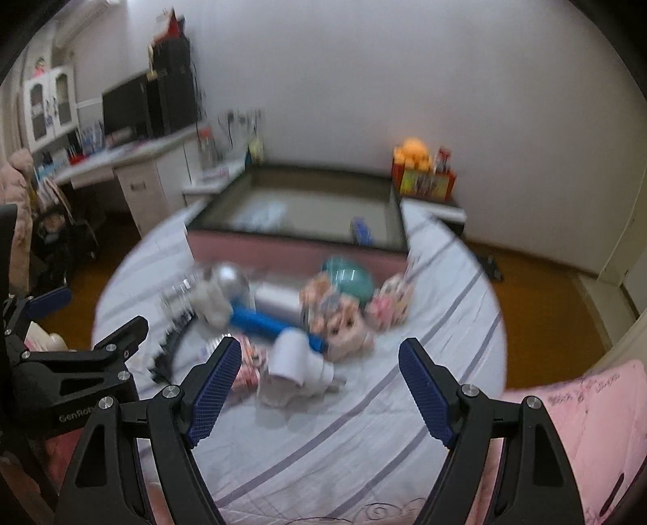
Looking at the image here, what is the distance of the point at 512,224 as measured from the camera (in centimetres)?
137.4

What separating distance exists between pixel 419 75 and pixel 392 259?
1.279 m

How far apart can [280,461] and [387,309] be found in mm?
174

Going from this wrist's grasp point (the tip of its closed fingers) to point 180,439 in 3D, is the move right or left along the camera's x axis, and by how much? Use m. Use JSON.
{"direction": "left", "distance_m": 0.040}

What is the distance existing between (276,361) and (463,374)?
0.183m

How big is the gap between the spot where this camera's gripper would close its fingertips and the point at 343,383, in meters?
0.098

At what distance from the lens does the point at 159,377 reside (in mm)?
190

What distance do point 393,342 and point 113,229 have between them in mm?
2432

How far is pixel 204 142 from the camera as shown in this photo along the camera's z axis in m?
1.162

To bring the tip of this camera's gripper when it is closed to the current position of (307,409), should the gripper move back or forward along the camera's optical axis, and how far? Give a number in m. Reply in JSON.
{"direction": "forward", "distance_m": 0.060}

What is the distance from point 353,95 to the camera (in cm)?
103.7

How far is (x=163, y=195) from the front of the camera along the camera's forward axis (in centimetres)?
98.4

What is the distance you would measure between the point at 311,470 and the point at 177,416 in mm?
140

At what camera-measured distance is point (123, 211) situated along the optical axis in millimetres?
1764

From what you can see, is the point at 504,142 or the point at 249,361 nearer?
the point at 249,361

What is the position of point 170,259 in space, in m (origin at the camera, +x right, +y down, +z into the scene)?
(-0.217, -0.026, 0.318)

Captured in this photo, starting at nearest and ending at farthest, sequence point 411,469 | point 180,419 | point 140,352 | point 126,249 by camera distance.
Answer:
1. point 180,419
2. point 411,469
3. point 140,352
4. point 126,249

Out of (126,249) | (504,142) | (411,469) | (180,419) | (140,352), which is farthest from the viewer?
(126,249)

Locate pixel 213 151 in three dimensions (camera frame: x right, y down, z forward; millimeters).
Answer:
(-621, -744, 1244)

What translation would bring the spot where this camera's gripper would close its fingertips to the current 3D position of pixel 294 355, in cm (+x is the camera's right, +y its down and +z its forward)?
(-1.9, 2.3, 5.3)

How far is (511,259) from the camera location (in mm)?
1510

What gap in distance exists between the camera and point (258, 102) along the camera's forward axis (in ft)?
3.622

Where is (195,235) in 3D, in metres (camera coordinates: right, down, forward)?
(-0.158, -0.054, 0.290)

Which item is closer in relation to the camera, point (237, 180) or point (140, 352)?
point (140, 352)

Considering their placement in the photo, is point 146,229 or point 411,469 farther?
point 146,229

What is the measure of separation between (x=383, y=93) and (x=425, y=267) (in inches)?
46.42

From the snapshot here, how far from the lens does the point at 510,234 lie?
143.0 centimetres
